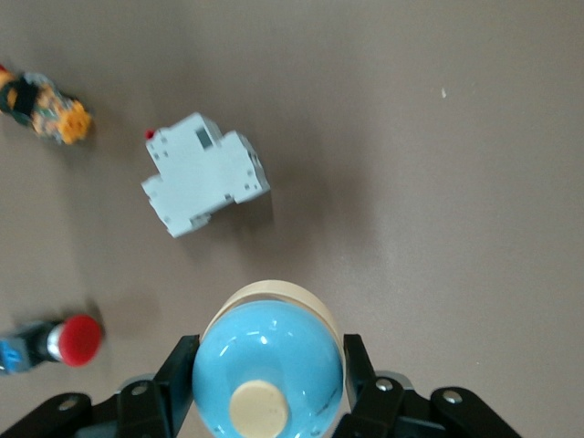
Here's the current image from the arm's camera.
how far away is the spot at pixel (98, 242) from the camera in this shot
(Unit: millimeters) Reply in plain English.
Looks like 287 mm.

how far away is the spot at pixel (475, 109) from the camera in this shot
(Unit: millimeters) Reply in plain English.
Looks like 248 mm.

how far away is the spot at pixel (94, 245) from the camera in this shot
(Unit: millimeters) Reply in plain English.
Looks like 288 mm.

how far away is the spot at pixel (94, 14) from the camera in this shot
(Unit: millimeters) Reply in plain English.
Looks like 269 mm.

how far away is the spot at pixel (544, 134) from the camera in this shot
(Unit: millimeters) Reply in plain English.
Looks like 245 mm.

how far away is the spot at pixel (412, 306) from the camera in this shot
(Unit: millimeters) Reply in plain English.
Looks like 266 mm.

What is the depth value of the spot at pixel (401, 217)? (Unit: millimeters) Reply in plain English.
About 261 mm from the camera.

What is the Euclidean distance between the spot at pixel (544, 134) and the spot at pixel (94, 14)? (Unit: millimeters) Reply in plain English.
They're about 344 mm apart.

